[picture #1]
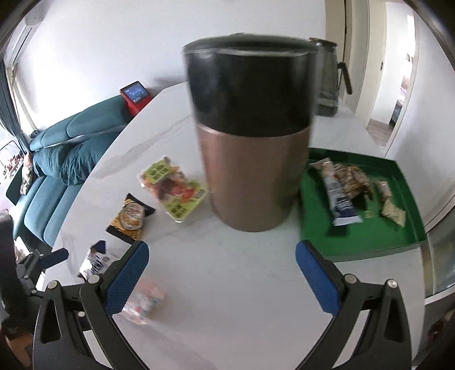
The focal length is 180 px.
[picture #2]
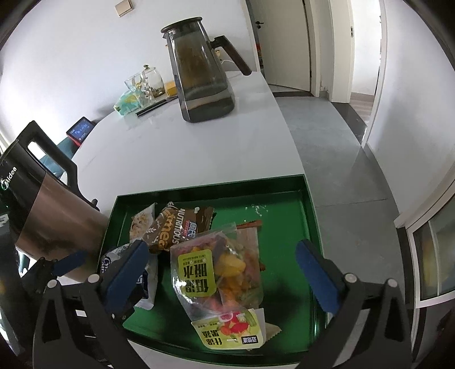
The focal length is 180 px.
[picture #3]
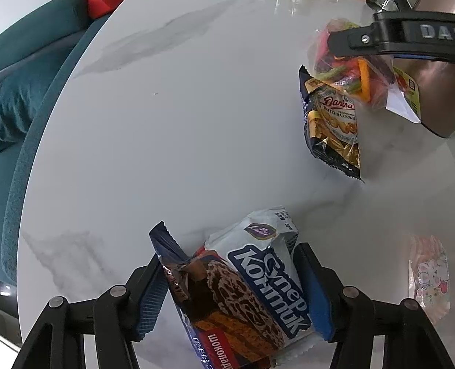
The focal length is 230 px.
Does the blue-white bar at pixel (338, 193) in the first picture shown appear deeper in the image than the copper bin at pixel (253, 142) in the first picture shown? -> yes
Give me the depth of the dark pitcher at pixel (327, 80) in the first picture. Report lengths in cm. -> Depth: 37.0cm.
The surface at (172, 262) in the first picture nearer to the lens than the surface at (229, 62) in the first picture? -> no
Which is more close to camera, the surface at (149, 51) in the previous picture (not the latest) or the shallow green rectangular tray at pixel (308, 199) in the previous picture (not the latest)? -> Going with the shallow green rectangular tray at pixel (308, 199) in the previous picture (not the latest).
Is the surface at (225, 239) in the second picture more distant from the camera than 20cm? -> no
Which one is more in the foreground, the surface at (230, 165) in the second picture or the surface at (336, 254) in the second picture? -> That would be the surface at (230, 165) in the second picture.
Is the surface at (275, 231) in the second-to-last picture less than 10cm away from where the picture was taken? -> no
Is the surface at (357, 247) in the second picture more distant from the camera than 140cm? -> no
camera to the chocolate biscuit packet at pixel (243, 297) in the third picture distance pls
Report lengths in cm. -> Roughly 8.0cm.
